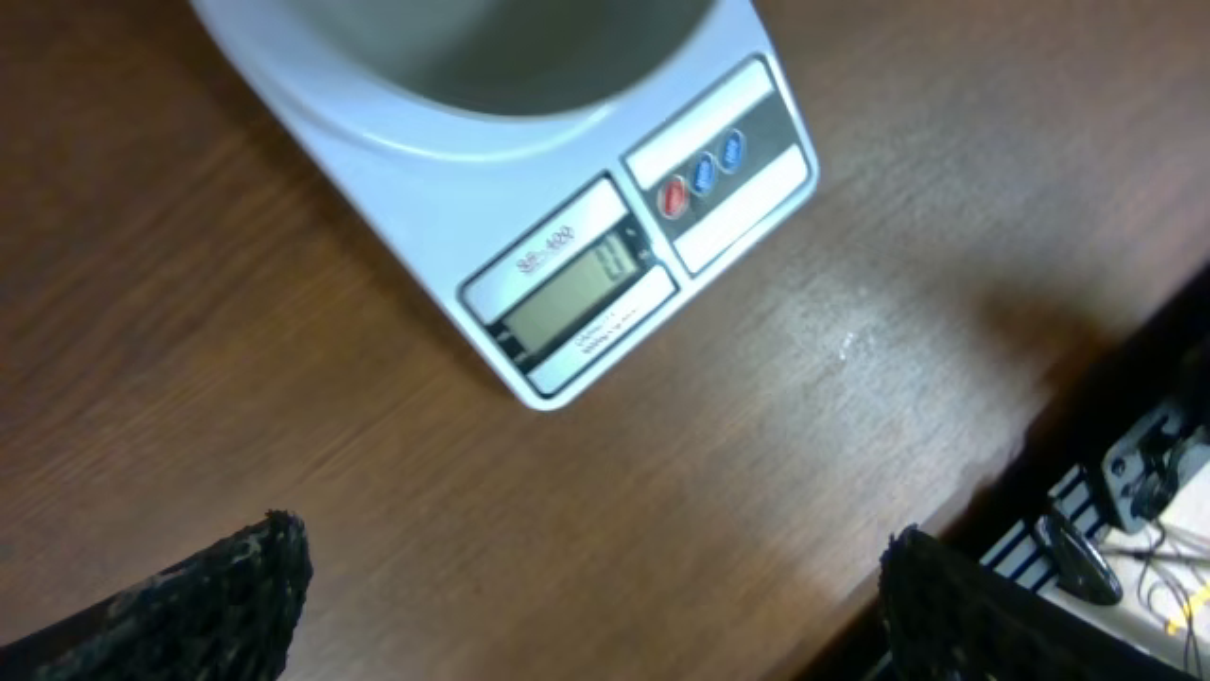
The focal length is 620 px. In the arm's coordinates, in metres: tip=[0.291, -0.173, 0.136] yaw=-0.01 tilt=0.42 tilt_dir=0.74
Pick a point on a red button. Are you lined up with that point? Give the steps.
Red button: pixel (674, 195)
Where the gripper would land: (481, 365)
Offset right in the image ≈ 0.069 m
Offset up in the image ≈ 0.064 m
Image right, in the arm's axes = (cos(yaw), sin(yaw)) = (cos(-0.01), sin(-0.01)) = (1.000, -0.010)
Image up, in the arm's axes = (-sin(yaw), cos(yaw)) = (0.010, 1.000)
Move = offset right × image right + offset up × image up = 0.069 × (1.000, -0.010) + 0.064 × (0.010, 1.000) = (0.070, 0.063) m
Goal = tip + move = (0.291, -0.173) + (0.070, 0.063) = (0.361, -0.110) m
Length of the move = √(0.070² + 0.063²) = 0.094 m
Lined up (within 0.02 m)? 0.094 ≥ 0.02, so no
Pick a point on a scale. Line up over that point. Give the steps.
Scale: pixel (560, 142)
Where the gripper would land: (481, 365)
Offset right in the image ≈ 0.024 m
Offset up in the image ≈ 0.078 m
Image right, in the arm's axes = (cos(yaw), sin(yaw)) = (cos(-0.01), sin(-0.01)) = (1.000, -0.010)
Image up, in the arm's axes = (-sin(yaw), cos(yaw)) = (0.010, 1.000)
Move = offset right × image right + offset up × image up = 0.024 × (1.000, -0.010) + 0.078 × (0.010, 1.000) = (0.025, 0.078) m
Goal = tip + move = (0.291, -0.173) + (0.025, 0.078) = (0.316, -0.095) m
Length of the move = √(0.025² + 0.078²) = 0.082 m
Lined up before moving (within 0.02 m)? 0.082 ≥ 0.02, so no
